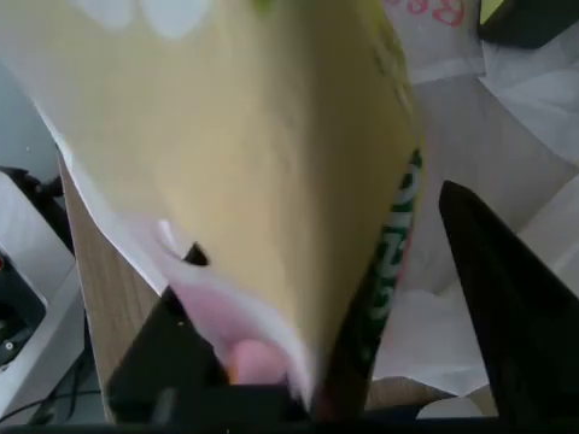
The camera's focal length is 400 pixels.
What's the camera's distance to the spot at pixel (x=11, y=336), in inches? 30.9
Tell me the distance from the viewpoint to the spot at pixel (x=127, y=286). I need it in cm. 20.7
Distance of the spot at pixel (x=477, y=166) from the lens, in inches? 7.4
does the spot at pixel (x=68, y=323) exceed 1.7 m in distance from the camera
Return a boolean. false
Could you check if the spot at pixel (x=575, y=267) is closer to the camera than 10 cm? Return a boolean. false
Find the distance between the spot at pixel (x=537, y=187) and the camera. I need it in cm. 19.1
